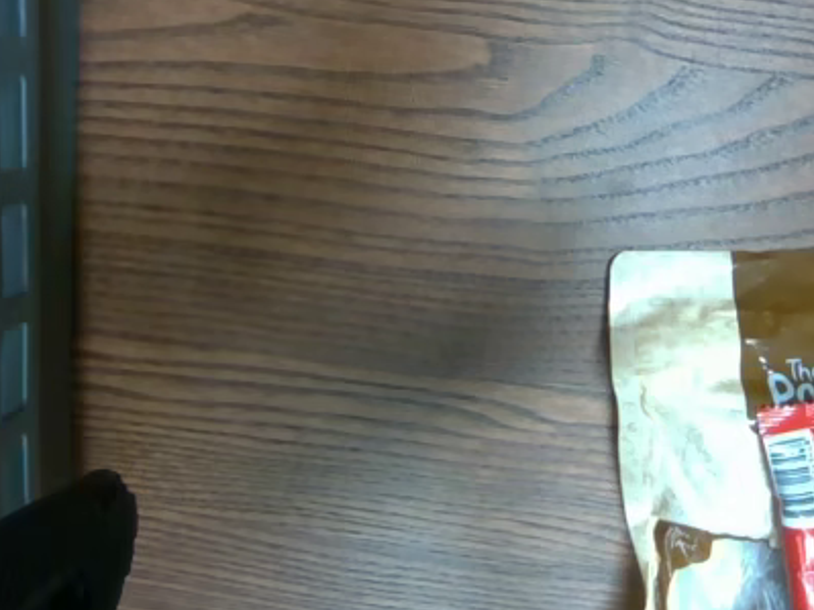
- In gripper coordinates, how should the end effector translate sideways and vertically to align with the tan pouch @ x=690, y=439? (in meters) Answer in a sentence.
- It's 0.077 m to the right and 0.083 m down in the gripper's frame.
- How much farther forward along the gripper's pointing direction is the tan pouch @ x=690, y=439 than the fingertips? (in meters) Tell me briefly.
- Around 0.114 m to go.
